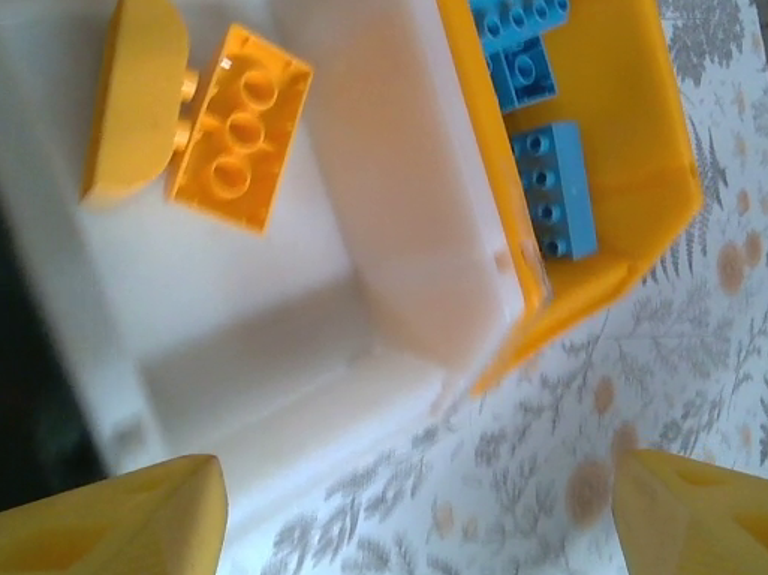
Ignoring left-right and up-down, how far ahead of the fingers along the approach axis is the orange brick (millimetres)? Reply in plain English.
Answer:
Approximately 121 mm.
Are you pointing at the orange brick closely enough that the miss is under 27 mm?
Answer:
No
